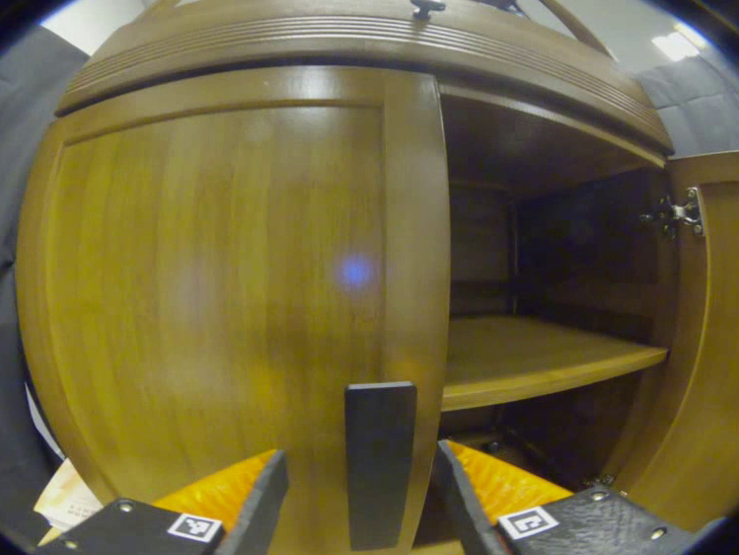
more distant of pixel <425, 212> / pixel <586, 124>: Pixel <586, 124>
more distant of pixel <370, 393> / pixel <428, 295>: Pixel <428, 295>
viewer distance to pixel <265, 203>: 152 millimeters
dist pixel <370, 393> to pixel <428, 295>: 66 millimeters
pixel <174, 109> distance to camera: 139 millimeters
